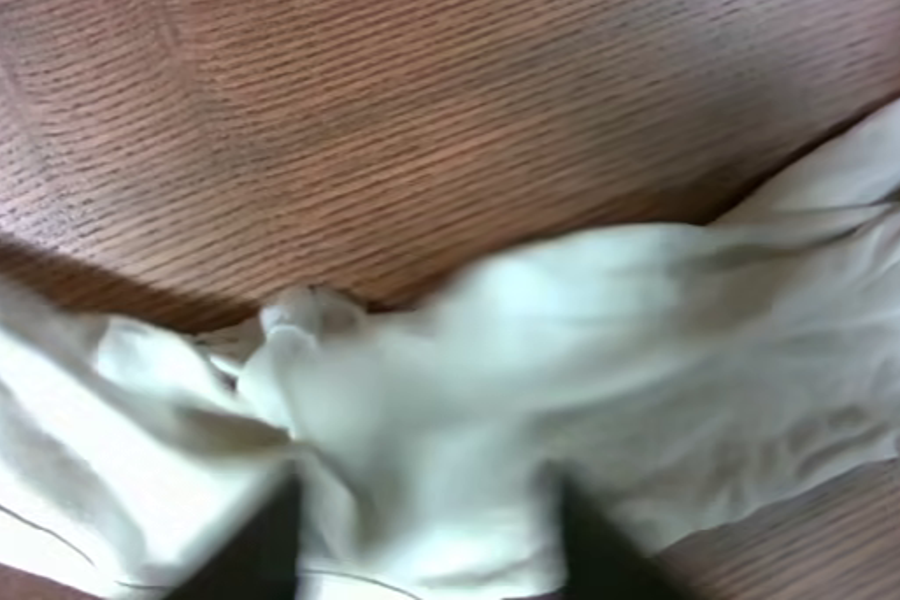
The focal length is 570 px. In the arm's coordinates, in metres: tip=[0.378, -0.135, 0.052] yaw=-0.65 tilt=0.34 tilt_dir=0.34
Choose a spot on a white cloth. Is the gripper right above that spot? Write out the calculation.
White cloth: pixel (741, 355)
Where the gripper would land: (388, 370)
Gap right in the picture ≈ 0.111 m
Gap up in the picture ≈ -0.002 m
Picture right, in the arm's axes = (cos(yaw), sin(yaw)) = (cos(-0.65), sin(-0.65)) = (0.796, -0.605)
Picture up, in the arm's axes = (-sin(yaw), cos(yaw)) = (0.605, 0.796)
Move = gap right · picture right + gap up · picture up = 0.111 · (0.796, -0.605) + (-0.002) · (0.605, 0.796) = (0.087, -0.069) m
Goal = tip + move = (0.378, -0.135) + (0.087, -0.069) = (0.465, -0.204) m
Length of the move = √(0.087² + (-0.069)²) = 0.111 m
Lined up (within 0.02 m)? 0.111 ≥ 0.02, so no
